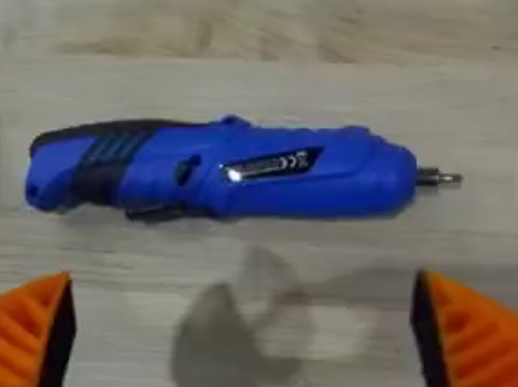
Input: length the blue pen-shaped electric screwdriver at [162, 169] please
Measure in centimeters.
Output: 19.8 cm
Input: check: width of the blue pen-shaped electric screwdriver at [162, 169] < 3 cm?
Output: nope
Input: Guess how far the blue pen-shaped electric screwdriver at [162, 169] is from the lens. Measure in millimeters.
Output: 338 mm
